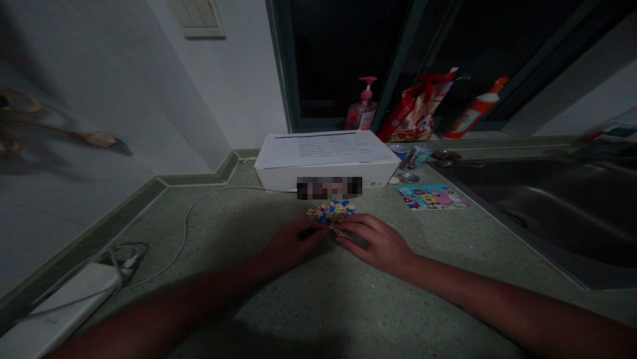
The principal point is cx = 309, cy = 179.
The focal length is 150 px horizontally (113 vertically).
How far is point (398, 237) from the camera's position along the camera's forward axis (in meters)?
0.25

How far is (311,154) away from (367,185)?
19.3cm

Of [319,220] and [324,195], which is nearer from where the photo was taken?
[319,220]

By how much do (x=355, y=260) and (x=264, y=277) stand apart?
166mm

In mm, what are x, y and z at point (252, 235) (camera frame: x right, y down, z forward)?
(-126, 165, 340)

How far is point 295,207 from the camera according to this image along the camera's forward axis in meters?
0.40

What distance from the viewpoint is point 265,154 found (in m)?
0.40

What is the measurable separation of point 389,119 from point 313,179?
43.6 centimetres

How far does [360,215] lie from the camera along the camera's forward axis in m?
0.27

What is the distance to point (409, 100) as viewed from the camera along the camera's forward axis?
1.631 ft

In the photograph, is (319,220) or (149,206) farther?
(149,206)

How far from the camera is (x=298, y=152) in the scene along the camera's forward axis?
405 millimetres

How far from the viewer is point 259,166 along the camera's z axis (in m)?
0.36

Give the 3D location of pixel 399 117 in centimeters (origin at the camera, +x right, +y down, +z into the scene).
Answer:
(30.2, -27.1, 52.0)

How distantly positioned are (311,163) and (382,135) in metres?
0.41

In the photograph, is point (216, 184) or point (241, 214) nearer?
point (241, 214)

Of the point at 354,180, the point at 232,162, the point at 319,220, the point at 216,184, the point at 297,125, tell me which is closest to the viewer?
the point at 319,220

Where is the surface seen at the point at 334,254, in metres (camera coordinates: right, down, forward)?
(0.049, 0.198, 0.305)

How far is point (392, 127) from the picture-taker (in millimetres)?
551

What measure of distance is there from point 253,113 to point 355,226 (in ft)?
1.80

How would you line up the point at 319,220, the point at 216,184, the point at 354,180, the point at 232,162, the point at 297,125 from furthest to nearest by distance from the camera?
the point at 297,125 → the point at 232,162 → the point at 216,184 → the point at 354,180 → the point at 319,220

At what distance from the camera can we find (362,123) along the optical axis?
1.723ft

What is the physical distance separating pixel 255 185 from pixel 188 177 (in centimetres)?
19.6
